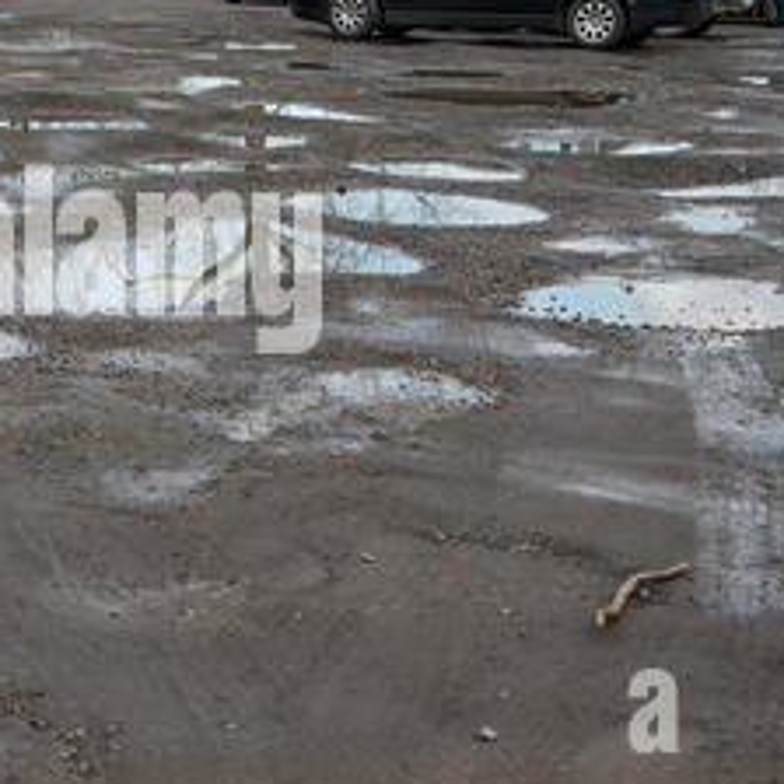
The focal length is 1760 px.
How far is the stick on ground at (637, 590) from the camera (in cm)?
457.8
